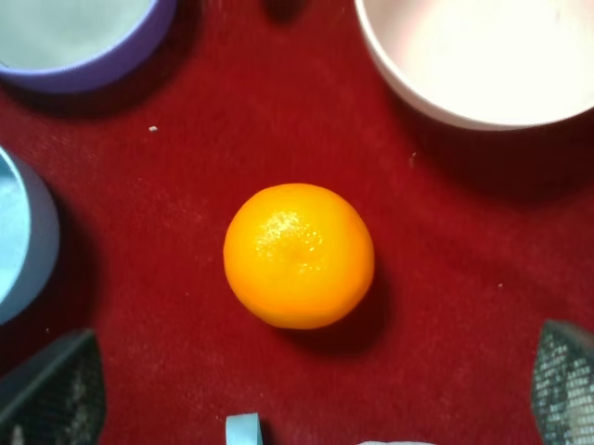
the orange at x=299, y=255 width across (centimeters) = 7.4
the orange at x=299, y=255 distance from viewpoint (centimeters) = 26.0
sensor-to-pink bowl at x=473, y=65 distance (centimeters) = 34.3
